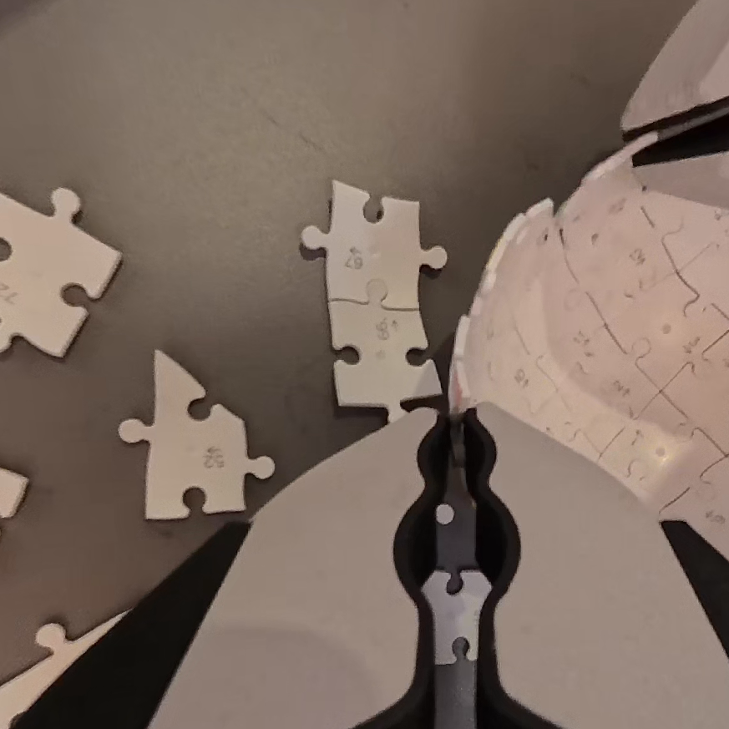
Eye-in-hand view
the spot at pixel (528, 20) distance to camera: 8.2 in
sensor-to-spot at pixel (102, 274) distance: 6.9 in
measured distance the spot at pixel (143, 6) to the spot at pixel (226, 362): 3.4 in
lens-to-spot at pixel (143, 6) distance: 7.4 in
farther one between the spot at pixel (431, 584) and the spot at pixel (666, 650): the spot at pixel (431, 584)
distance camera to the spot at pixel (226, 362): 7.1 in
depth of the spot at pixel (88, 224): 7.1 in
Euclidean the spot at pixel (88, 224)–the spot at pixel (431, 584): 4.9 in
